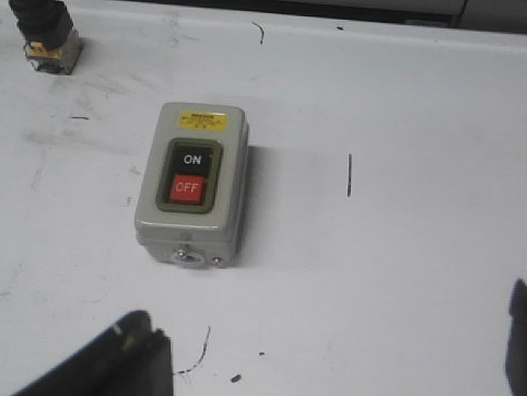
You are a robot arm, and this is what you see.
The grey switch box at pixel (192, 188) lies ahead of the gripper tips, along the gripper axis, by 8 in.
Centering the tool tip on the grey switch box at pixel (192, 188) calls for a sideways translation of 3 in left.
